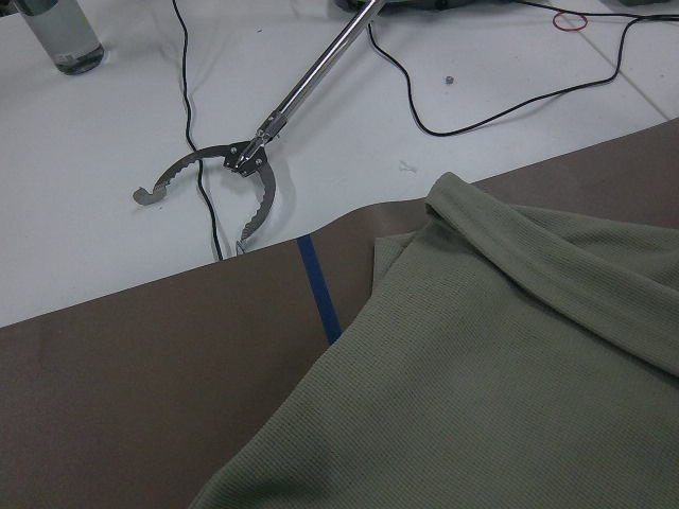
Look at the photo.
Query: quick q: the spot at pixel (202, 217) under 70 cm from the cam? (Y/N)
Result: Y
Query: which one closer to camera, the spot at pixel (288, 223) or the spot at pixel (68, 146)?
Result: the spot at pixel (288, 223)
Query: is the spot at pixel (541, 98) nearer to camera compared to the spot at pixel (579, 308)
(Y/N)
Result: N
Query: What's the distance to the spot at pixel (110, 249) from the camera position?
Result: 50.6 cm
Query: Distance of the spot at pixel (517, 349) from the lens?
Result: 29.8 cm
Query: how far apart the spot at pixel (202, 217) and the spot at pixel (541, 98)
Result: 40.2 cm
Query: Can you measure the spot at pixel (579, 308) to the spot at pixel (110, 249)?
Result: 43.4 cm
